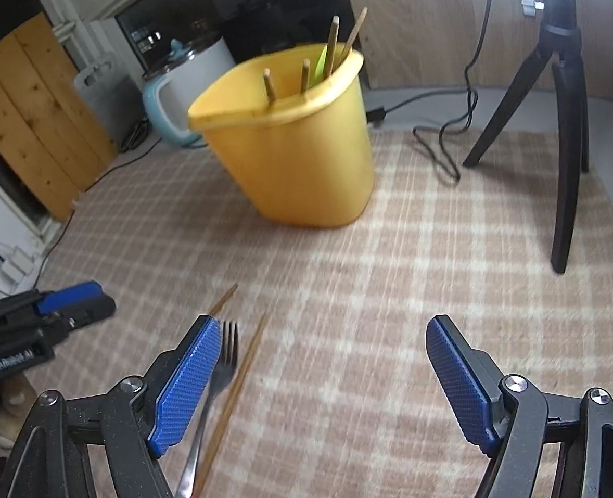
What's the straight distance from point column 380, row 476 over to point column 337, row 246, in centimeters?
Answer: 20
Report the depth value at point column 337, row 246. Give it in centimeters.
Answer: 29
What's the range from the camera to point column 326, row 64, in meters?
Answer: 0.23
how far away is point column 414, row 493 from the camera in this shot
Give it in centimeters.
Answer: 15
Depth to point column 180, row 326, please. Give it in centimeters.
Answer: 30
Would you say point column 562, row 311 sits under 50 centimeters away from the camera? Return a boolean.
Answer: True
